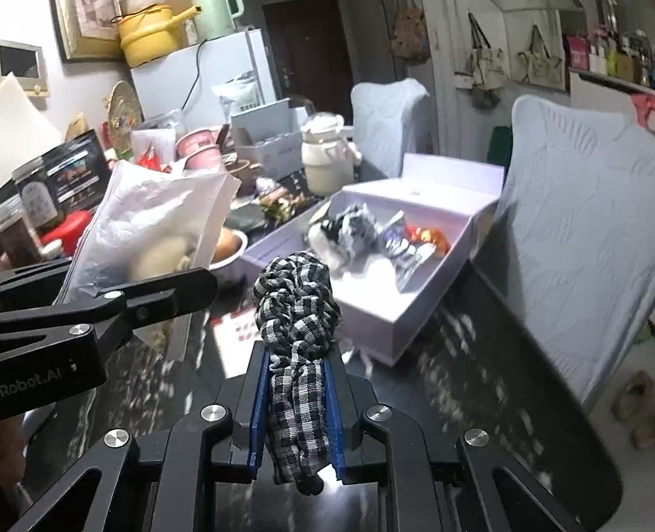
How do pixel (445, 423) and pixel (405, 96) compare, which is closer to the camera? Tell me briefly.
=> The nearer to the camera, of pixel (445, 423) and pixel (405, 96), is pixel (445, 423).
What is the depth value of pixel (134, 248)? Tell me briefly.
=> The distance from the camera to pixel (134, 248) is 130 millimeters.
How far from the camera would you say pixel (561, 241) is? Tell me briefly.
=> Measured from the camera, pixel (561, 241) is 460 millimeters away.
